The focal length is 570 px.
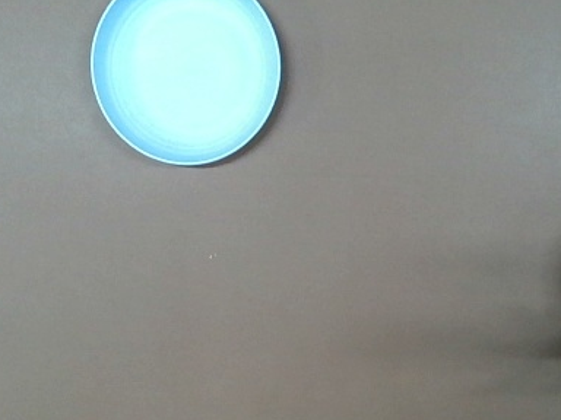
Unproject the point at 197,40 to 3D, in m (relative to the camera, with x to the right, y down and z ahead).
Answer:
(-0.086, -0.177, 0.615)

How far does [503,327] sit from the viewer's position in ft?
2.071

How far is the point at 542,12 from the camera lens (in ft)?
1.979

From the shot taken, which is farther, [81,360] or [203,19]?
[81,360]

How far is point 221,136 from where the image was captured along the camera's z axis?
2.034 feet

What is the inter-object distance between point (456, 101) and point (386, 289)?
0.713ft

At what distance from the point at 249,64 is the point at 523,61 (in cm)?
28.9

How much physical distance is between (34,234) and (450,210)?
0.470m

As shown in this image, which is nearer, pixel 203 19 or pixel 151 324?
pixel 203 19

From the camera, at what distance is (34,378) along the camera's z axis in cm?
66.3

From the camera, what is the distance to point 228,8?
0.605 meters

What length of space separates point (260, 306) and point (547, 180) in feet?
1.133

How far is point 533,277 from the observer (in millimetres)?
625

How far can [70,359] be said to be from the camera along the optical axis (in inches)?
25.95

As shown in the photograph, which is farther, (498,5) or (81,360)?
(81,360)

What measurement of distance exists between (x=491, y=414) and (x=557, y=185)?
273 mm

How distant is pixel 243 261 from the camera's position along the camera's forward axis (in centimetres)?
64.0

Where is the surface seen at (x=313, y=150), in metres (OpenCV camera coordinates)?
(0.036, -0.063, 0.626)

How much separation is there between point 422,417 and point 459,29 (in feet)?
1.426

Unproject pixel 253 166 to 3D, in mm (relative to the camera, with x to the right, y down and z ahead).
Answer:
(-30, -46, 630)

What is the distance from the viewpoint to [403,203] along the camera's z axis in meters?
0.626
